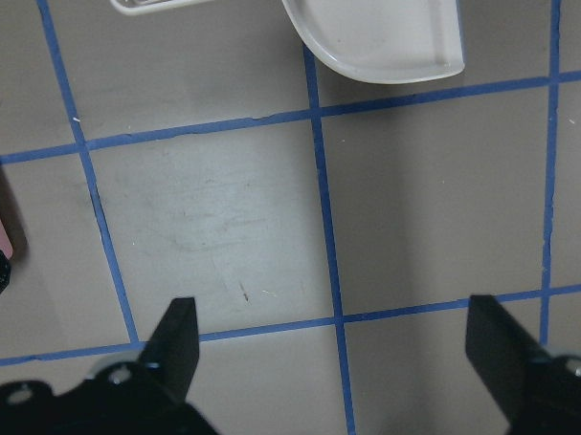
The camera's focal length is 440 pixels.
In this picture, how far from the camera is the dustpan @ <387, 28>? Answer in a sentence. The camera sees the dustpan @ <387, 28> at a depth of 41.0 centimeters.
how far the point at <353, 292> from the dustpan @ <387, 28>
Answer in a sentence. distance from the point at <353, 292> to the dustpan @ <387, 28> is roughly 26.8 centimeters
Which object lies further away from the lens, the point at <318, 164> or the point at <501, 363>? Answer in a sentence. Given the point at <318, 164> and the point at <501, 363>, the farther one from the lens is the point at <318, 164>.
In this picture, how far from the camera is the point at <353, 292>? Answer in a sentence. From where the picture was taken, the point at <353, 292> is about 48.0 centimeters away.
What is the depth value of the point at <576, 85>? Answer in a sentence. The point at <576, 85> sits 44.2 centimeters from the camera.
